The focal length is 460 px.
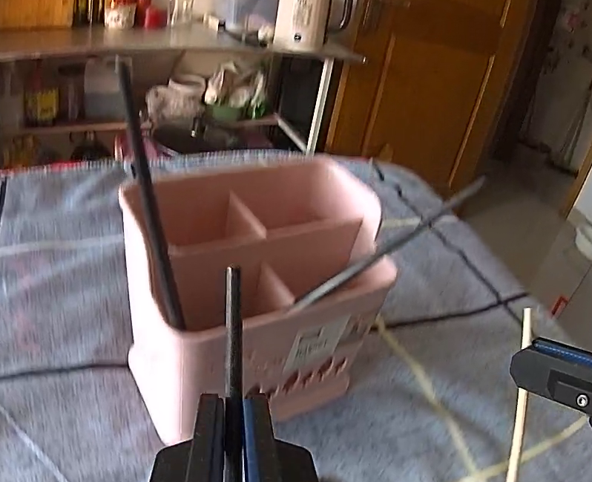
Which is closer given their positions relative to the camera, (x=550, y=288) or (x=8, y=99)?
(x=8, y=99)

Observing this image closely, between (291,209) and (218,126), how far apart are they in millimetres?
1223

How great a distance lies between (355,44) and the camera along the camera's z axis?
1389mm

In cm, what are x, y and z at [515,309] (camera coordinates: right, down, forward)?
(24.1, 6.8, 45.4)

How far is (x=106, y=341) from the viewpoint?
315 millimetres

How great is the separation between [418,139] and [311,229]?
5.180ft

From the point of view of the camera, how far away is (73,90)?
4.362 feet

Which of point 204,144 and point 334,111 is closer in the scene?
point 204,144

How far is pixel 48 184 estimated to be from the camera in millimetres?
469

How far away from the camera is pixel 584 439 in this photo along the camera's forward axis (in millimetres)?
326

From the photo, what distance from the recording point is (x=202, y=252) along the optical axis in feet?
0.77

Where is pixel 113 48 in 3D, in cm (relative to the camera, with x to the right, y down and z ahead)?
(-44.8, -50.7, 103.4)

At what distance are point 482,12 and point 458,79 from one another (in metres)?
0.29

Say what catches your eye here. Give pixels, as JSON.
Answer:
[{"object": "black chopstick", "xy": [233, 319]}]

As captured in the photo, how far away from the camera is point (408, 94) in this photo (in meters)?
1.58

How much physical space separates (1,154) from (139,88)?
0.53 metres

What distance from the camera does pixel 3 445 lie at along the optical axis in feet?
0.73

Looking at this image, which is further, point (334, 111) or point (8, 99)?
point (334, 111)
